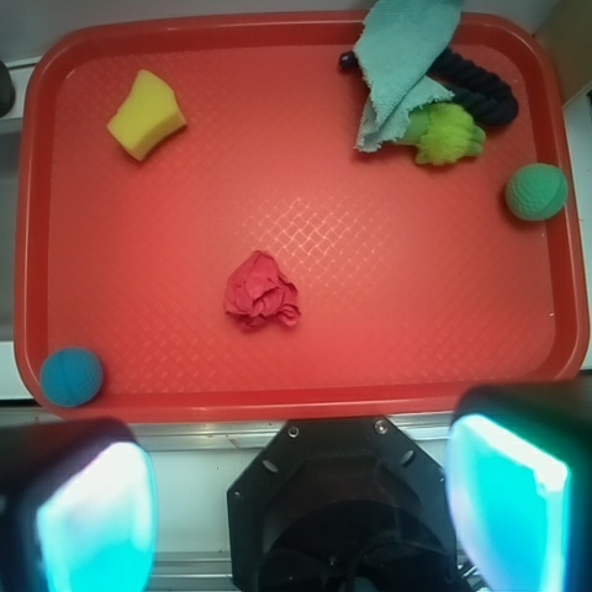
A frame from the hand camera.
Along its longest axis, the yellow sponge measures 5.3cm.
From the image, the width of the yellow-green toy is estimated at 4.2cm.
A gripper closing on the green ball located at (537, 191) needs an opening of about 4.3cm.
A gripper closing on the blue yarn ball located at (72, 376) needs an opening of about 4.0cm.
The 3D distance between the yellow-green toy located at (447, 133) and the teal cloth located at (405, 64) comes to 5.5cm.
